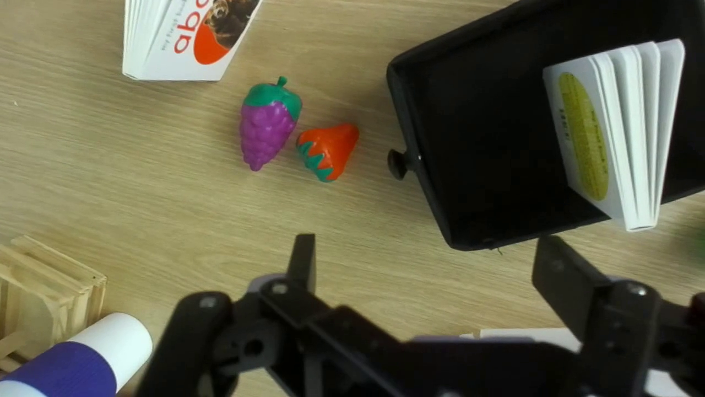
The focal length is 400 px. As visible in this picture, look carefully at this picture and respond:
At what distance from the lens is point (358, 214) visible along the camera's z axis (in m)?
0.361

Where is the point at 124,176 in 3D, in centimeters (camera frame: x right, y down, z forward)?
(-22.8, -2.4, 40.4)

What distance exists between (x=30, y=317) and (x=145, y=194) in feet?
0.830

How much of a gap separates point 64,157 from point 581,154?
0.464 m

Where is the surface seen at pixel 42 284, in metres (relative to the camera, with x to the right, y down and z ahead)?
(-0.320, 0.087, 0.418)

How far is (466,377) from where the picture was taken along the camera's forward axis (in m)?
0.079

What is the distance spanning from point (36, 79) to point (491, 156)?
43.0cm

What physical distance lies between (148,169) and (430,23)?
29.2 cm

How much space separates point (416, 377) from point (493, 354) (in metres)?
0.028

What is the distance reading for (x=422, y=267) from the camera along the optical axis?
36.3cm

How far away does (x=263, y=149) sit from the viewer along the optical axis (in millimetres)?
324

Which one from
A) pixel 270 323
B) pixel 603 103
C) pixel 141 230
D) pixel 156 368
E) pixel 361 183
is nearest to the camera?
pixel 156 368

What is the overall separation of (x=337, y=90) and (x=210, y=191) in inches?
6.19

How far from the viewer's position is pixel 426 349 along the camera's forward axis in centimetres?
8.5

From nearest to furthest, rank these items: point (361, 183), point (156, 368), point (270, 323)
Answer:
point (156, 368)
point (270, 323)
point (361, 183)

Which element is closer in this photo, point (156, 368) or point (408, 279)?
point (156, 368)

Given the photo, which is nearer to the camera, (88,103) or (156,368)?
(156,368)

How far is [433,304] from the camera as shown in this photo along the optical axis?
372 millimetres

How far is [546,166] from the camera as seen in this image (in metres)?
0.312

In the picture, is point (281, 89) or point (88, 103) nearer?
point (281, 89)

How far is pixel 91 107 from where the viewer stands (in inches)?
15.26

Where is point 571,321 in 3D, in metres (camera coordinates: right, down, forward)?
(0.073, 0.040, 0.134)

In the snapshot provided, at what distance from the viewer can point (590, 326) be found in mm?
92
